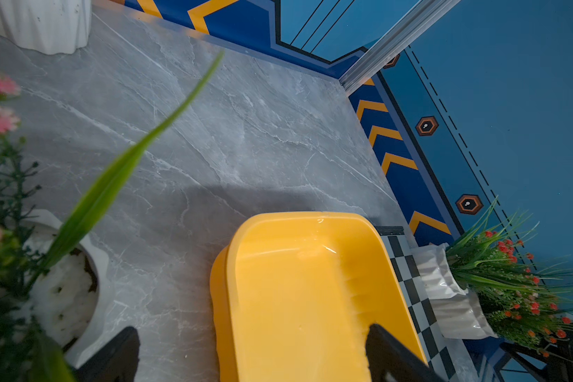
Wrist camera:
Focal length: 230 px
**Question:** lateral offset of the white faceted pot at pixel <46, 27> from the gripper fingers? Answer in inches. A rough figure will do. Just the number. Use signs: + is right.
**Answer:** -7

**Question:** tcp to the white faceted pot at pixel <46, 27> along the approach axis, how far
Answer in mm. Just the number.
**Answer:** 189

